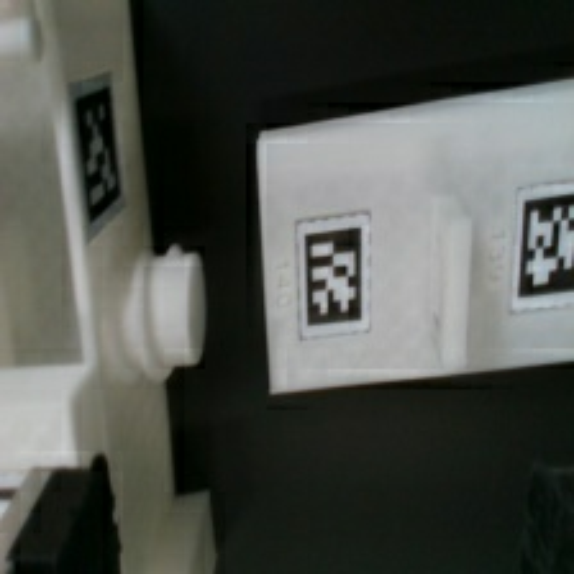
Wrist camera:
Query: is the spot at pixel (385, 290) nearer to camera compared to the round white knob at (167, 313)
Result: no
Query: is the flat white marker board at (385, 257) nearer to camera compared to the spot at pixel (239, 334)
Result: yes
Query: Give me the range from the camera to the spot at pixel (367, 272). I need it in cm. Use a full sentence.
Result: In camera coordinates, the spot at pixel (367, 272) has a depth of 14.5 cm.
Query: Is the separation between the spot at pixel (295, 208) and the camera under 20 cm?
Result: yes
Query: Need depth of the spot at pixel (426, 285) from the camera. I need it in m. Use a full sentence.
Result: Measured from the camera, the spot at pixel (426, 285) is 0.145 m away.
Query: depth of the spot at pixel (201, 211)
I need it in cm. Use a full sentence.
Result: Seen from the camera, the spot at pixel (201, 211) lies at a depth of 15.7 cm.
